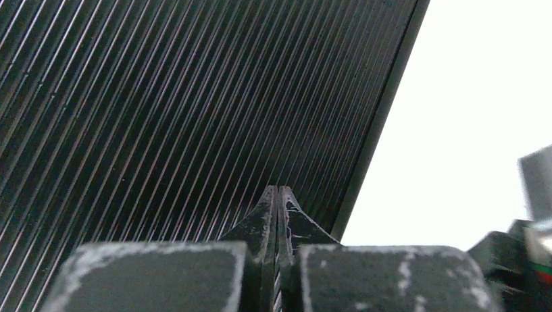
Question: please estimate depth for the point at x=392, y=231
(in cm) Tell me briefly.
Answer: Estimated at 27.5 cm.

Question: Determine whether the point at x=393, y=203 is positioned farther from the camera than the point at x=400, y=302.
Answer: Yes

Question: closer one? the point at x=298, y=229 / the point at x=390, y=210
Tell me briefly.
Answer: The point at x=298, y=229.

Question: Would you say the point at x=365, y=244 or the point at x=82, y=261 is farther from the camera? Tell me briefly.
Answer: The more distant is the point at x=365, y=244.

Question: Determine the distance from the point at x=393, y=203 to the point at x=390, y=210. (in cm) Tell me briefly.
Answer: 0.7 cm

